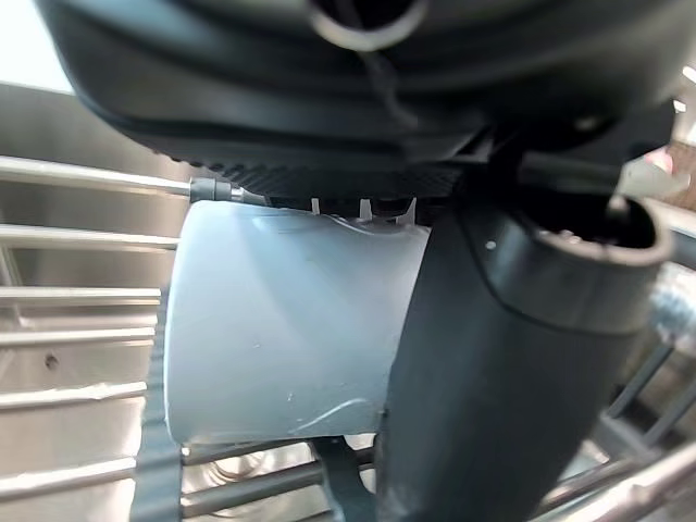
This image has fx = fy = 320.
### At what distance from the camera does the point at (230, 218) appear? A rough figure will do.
8 cm.

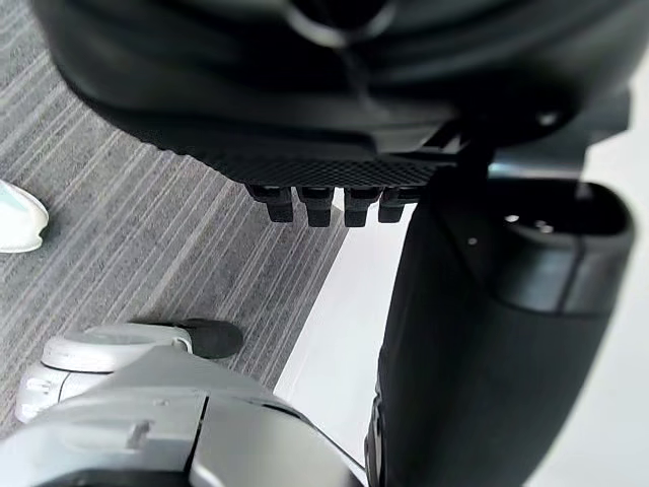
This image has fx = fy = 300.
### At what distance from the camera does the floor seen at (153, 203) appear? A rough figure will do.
58 cm.

